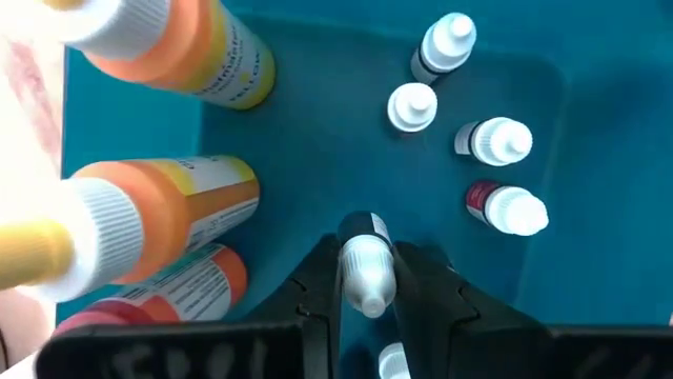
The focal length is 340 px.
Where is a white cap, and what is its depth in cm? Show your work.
Location: (412, 101)
Edge pixels: (412, 83), (412, 132)
Span in the image = 132 - 83 = 49 px
Actual span ≈ 1.7 cm
Distance = focal length × actual span / span in the image = 340 × 1.7 / 49 = 11.8 cm
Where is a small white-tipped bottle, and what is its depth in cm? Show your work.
Location: (443, 53)
Edge pixels: (426, 32), (460, 65)
Span in the image = √((460 - 426)² + (65 - 32)²) = 47 px
Actual span ≈ 1.7 cm
Distance = focal length × actual span / span in the image = 340 × 1.7 / 47 = 12.3 cm
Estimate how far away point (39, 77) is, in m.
0.171
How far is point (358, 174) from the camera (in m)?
0.164
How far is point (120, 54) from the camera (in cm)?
7.9
